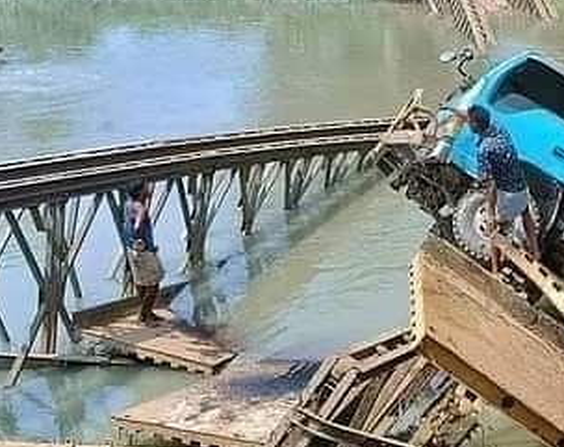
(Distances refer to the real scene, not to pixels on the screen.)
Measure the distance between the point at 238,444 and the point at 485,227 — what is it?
2783mm

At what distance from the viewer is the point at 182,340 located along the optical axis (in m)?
9.70

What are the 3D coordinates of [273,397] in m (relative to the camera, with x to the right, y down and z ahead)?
(-0.06, 1.29, 7.77)

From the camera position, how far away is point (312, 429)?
4.95 meters

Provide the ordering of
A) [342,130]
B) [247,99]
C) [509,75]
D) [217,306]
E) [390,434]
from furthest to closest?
[247,99], [342,130], [217,306], [509,75], [390,434]

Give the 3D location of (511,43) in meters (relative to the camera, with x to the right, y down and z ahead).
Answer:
(6.87, -5.41, 30.67)

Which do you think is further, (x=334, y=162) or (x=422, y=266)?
(x=334, y=162)

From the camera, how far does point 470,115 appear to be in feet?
26.8

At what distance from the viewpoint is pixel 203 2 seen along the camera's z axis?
46.7 meters

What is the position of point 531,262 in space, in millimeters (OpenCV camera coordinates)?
(1855, 292, 7614)

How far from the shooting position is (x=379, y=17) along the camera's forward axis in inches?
1525

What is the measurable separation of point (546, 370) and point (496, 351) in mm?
360

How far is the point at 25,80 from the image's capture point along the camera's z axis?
27.8 m

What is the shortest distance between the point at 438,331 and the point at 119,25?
3768cm

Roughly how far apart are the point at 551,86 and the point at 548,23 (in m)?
28.0

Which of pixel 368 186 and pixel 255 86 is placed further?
pixel 255 86

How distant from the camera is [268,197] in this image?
15.5m

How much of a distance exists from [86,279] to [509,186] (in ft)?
19.9

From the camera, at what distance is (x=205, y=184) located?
39.1ft

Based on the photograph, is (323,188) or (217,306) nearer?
(217,306)

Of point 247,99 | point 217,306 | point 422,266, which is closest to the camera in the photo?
point 422,266

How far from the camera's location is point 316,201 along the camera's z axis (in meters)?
15.2

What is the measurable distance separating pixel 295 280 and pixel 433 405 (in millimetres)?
6310
